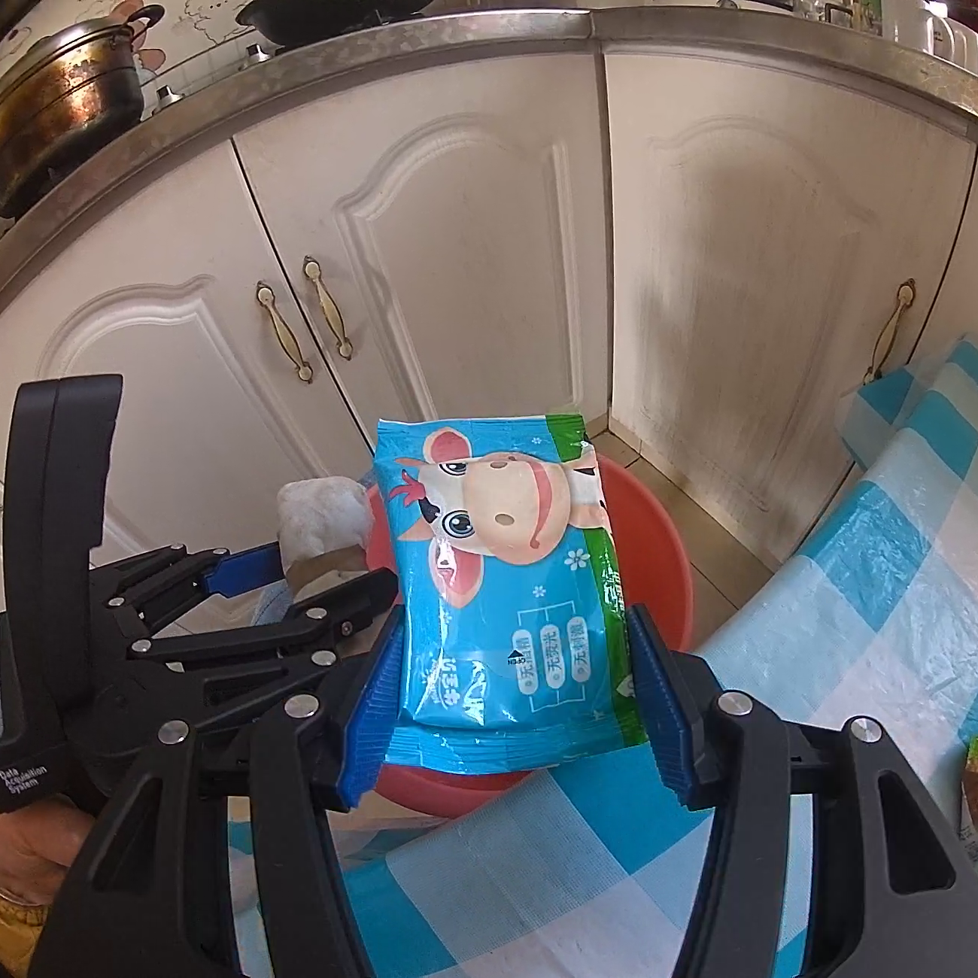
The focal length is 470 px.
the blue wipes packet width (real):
2.2 in.
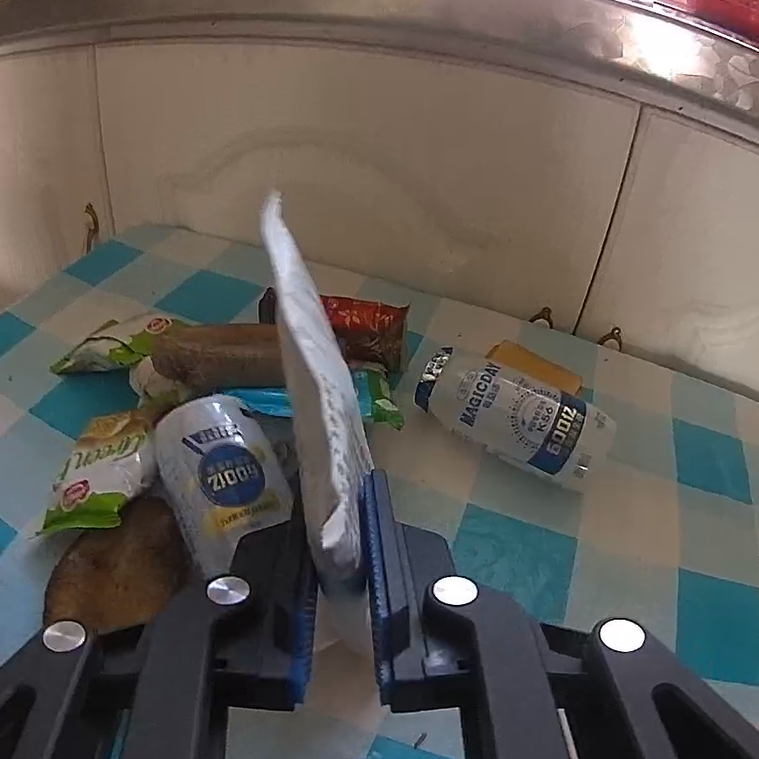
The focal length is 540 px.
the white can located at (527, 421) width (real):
1.5 in.
